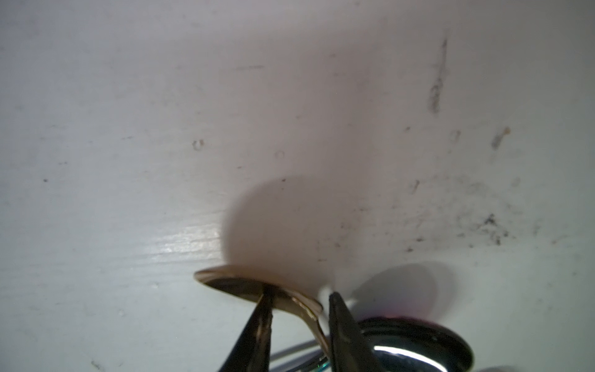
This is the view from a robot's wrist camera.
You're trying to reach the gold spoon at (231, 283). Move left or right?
left
